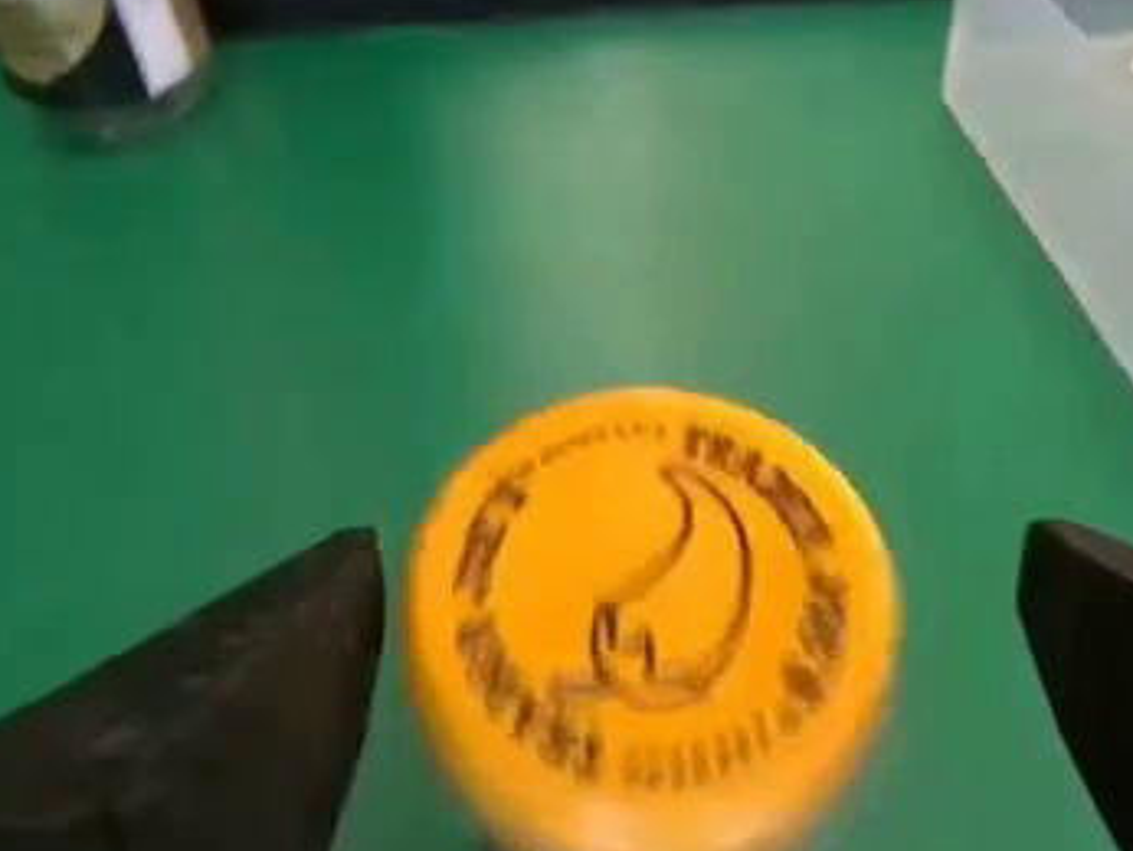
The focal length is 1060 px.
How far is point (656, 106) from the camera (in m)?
0.309
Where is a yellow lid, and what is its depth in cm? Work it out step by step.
Position in the image: (653, 633)
Opposite edges: (423, 529), (862, 749)
Apparent size = √((862 − 423)² + (749 − 529)²) = 491 px
True size ≈ 4.8 cm
Depth = focal length × true size / apparent size = 1060 × 4.8 / 491 = 10.4 cm
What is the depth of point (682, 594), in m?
0.105
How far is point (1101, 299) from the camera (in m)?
0.255
